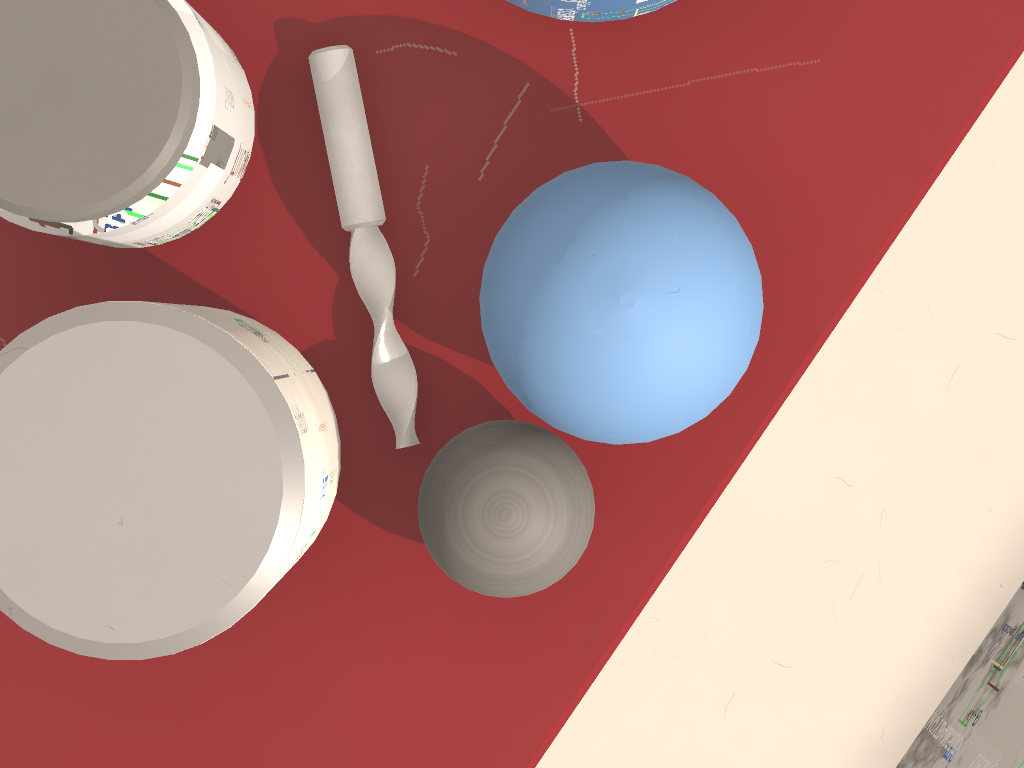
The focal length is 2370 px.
Estimate the camera's range to the ball at (506, 508). I need it in metres.
0.550 meters
Given the can at (155, 474) and the surface at (824, 365), return the one farther from the camera.
The surface at (824, 365)
2.8 meters: is the surface at (762, 742) farther than that from the camera? (yes/no)
No
depth of the surface at (781, 267)
I need it in metres.
0.591 meters
Report the depth difference of the surface at (879, 510) with respect to the surface at (95, 397). I need it in metres.
1.037 meters
I'd like to know which is nearer the camera: the surface at (667, 176) or the surface at (1014, 755).
The surface at (667, 176)
